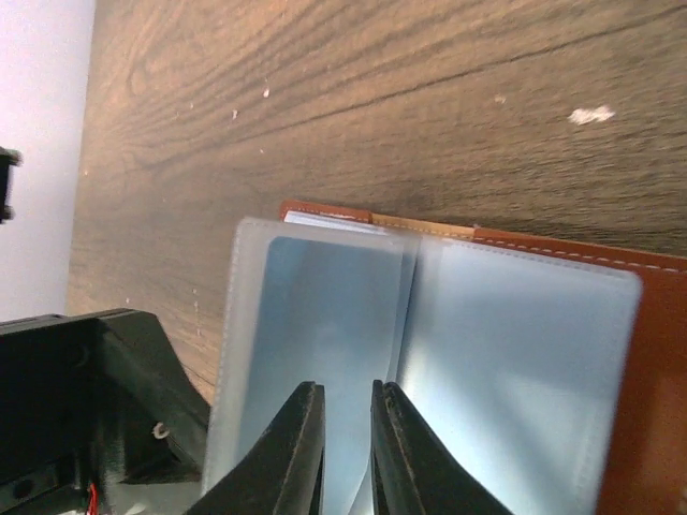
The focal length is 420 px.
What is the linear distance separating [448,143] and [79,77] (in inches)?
27.03

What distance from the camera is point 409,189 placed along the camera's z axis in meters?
0.14

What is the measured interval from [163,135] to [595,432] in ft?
1.09

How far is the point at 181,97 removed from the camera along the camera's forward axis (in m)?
0.30

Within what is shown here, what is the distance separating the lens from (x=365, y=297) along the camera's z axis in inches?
4.63

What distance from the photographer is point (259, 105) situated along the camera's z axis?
220mm

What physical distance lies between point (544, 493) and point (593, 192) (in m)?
0.07

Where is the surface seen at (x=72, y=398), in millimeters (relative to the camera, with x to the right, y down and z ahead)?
(-90, 47, 139)

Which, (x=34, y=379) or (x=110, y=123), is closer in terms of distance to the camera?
(x=34, y=379)

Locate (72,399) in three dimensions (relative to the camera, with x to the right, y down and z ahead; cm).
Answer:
(-9.0, 4.8, 13.9)

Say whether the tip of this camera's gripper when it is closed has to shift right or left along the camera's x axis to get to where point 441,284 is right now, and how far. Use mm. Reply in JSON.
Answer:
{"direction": "right", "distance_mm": 27}

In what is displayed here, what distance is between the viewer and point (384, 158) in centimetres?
15.1

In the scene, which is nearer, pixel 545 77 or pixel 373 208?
pixel 545 77

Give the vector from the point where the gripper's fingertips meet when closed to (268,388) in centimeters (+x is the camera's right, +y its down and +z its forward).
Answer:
(-1.8, -0.4, 0.2)

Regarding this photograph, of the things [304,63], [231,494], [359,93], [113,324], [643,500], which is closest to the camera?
[231,494]

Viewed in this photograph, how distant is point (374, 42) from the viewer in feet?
0.52

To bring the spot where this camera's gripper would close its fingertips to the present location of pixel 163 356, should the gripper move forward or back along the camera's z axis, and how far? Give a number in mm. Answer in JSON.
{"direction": "forward", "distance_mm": 35}

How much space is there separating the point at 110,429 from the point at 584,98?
0.17 metres

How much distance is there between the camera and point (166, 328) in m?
0.29

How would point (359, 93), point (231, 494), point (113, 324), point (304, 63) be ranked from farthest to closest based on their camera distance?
point (304, 63)
point (359, 93)
point (113, 324)
point (231, 494)

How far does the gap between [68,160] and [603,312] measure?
0.71 m

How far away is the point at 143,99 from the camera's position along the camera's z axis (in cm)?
37.5

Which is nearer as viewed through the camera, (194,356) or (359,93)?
(359,93)

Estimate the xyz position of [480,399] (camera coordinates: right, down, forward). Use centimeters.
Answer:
(3.6, 3.7, 10.8)

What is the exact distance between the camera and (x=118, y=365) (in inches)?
5.16

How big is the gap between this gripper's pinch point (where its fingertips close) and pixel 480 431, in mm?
38

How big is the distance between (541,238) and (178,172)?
25.7 cm
